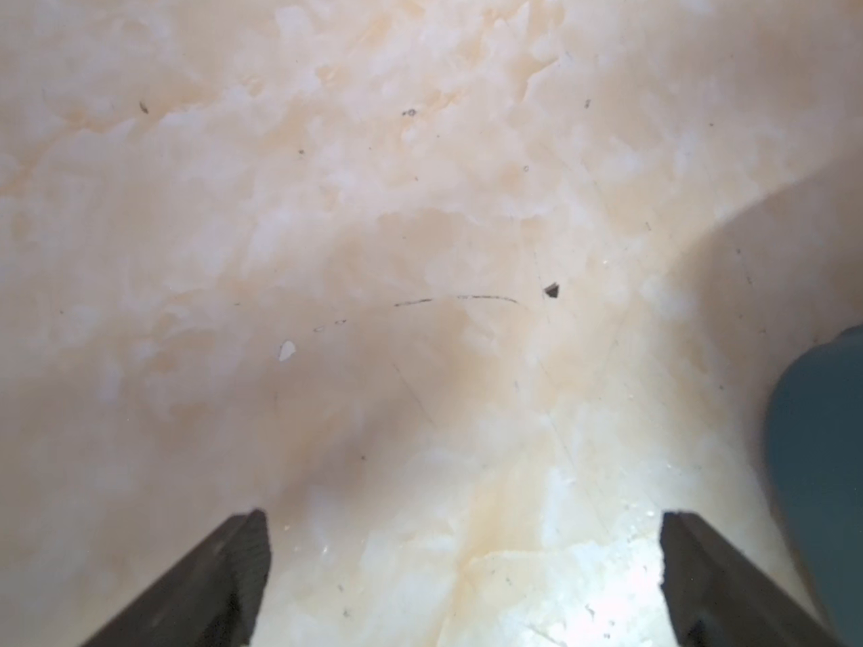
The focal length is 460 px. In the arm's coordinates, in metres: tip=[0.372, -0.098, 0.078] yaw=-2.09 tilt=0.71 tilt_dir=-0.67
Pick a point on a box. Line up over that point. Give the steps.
Box: at (845, 442)
Where the gripper would land: (430, 478)
Offset right in the picture ≈ 0.119 m
Offset up in the picture ≈ 0.014 m
Picture right, in the arm's axes = (cos(yaw), sin(yaw)) = (cos(-2.09), sin(-2.09)) = (-0.496, -0.868)
Picture up, in the arm's axes = (-sin(yaw), cos(yaw)) = (0.868, -0.496)
Move = offset right · picture right + offset up · picture up = 0.119 · (-0.496, -0.868) + 0.014 · (0.868, -0.496) = (-0.047, -0.110) m
Goal = tip + move = (0.372, -0.098) + (-0.047, -0.110) = (0.325, -0.208) m
Distance to move = √((-0.047)² + (-0.110)²) = 0.120 m
Lined up before the move (within 0.02 m)? 0.120 ≥ 0.02, so no
